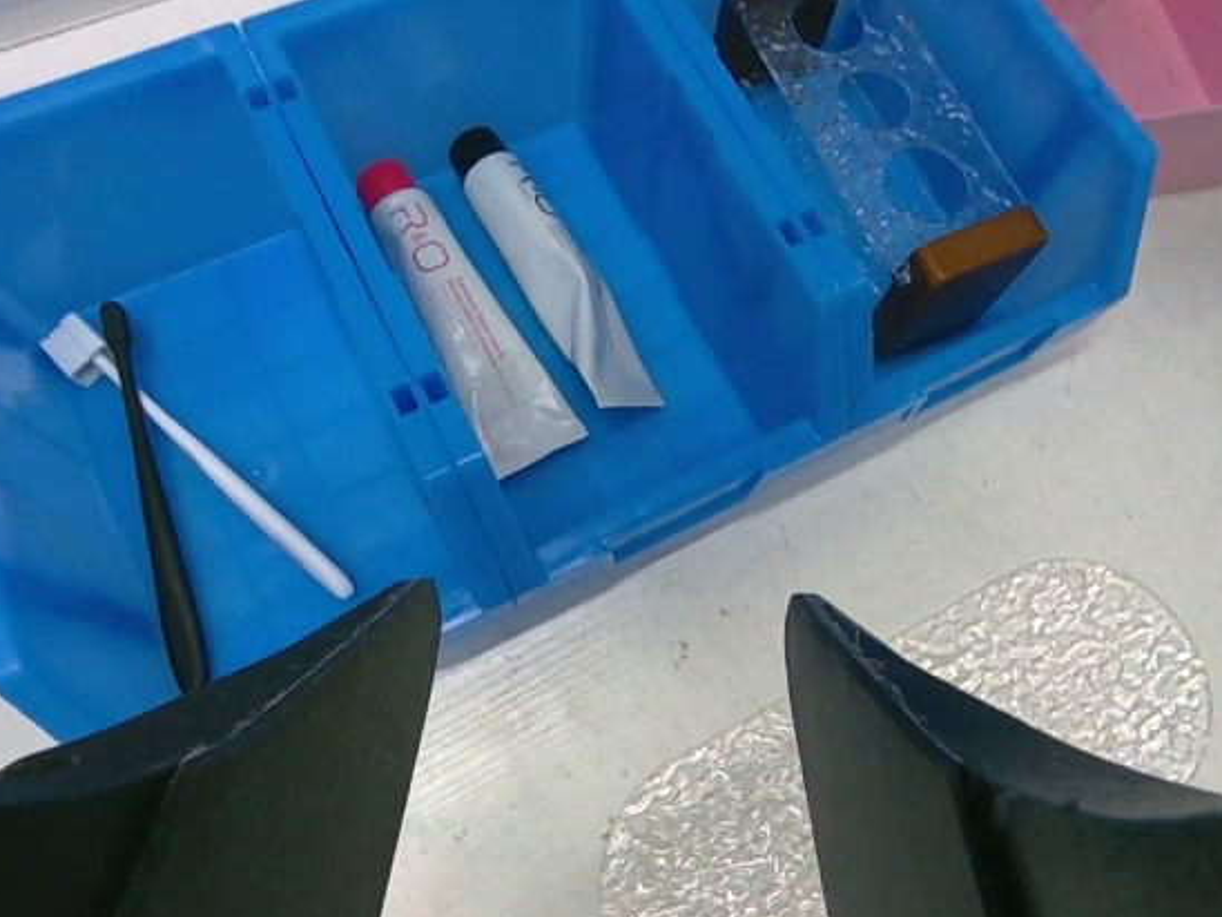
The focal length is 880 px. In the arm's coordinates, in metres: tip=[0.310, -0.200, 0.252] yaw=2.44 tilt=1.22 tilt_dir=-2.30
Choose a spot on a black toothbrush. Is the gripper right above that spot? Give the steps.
Black toothbrush: pixel (179, 614)
Going straight down, the gripper lands at: (581, 728)
Error right in the picture ≈ -0.166 m
Error up in the picture ≈ 0.039 m
Picture right, in the arm's axes = (cos(yaw), sin(yaw)) = (cos(2.44), sin(2.44)) = (-0.764, 0.645)
Picture up, in the arm's axes = (-sin(yaw), cos(yaw)) = (-0.645, -0.764)
Move = error right · picture right + error up · picture up = -0.166 · (-0.764, 0.645) + 0.039 · (-0.645, -0.764) = (0.102, -0.137) m
Goal = tip + move = (0.310, -0.200) + (0.102, -0.137) = (0.412, -0.337) m
Distance to move = √(0.102² + (-0.137)²) = 0.171 m
Lined up (within 0.02 m)? 0.171 ≥ 0.02, so no
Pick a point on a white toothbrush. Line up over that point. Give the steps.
White toothbrush: pixel (74, 346)
Going straight down, the gripper lands at: (581, 728)
Error right in the picture ≈ -0.227 m
Error up in the picture ≈ 0.152 m
Picture right, in the arm's axes = (cos(yaw), sin(yaw)) = (cos(2.44), sin(2.44)) = (-0.764, 0.645)
Picture up, in the arm's axes = (-sin(yaw), cos(yaw)) = (-0.645, -0.764)
Move = error right · picture right + error up · picture up = -0.227 · (-0.764, 0.645) + 0.152 · (-0.645, -0.764) = (0.075, -0.263) m
Goal = tip + move = (0.310, -0.200) + (0.075, -0.263) = (0.385, -0.463) m
Distance to move = √(0.075² + (-0.263)²) = 0.273 m
Lined up before the move (within 0.02 m)? 0.273 ≥ 0.02, so no
